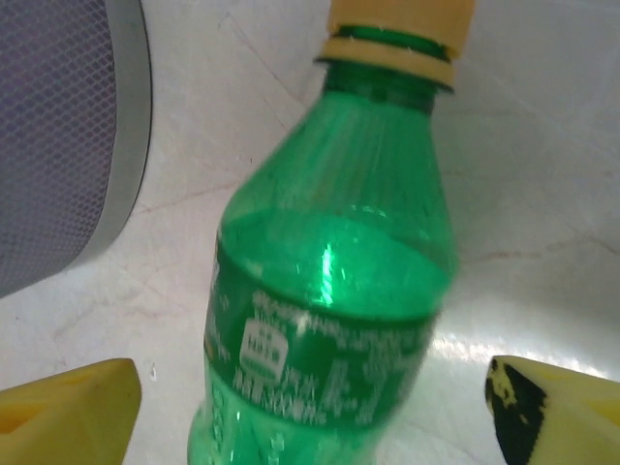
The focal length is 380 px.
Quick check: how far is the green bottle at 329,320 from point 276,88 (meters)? Roughly 0.091 meters in a straight line.
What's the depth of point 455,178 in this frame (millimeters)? Maybe 112 millimeters.
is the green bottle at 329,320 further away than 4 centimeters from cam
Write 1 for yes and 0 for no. 1
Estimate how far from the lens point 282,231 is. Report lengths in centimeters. It's about 7.7 centimeters away.
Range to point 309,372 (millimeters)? Roughly 79 millimeters from the viewpoint.
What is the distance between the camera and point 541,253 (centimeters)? Roughly 10.6 centimeters.
